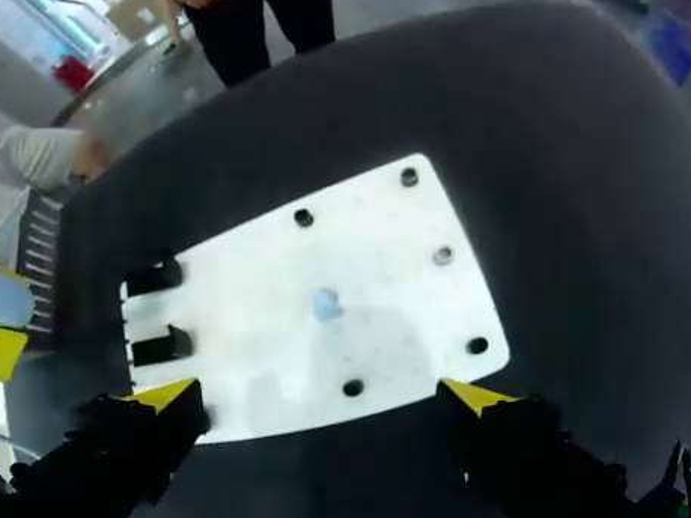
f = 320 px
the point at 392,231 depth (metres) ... 0.214
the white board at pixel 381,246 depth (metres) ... 0.213
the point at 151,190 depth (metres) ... 0.291
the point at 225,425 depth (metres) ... 0.201
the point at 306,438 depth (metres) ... 0.190
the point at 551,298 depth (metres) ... 0.180
